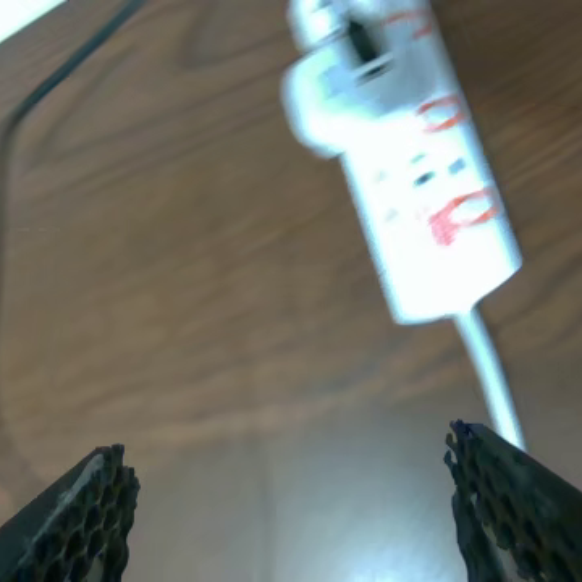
To touch the white adapter, the robot must shift its gripper 5.2 cm to the right, 4.5 cm up and 21.2 cm forward.
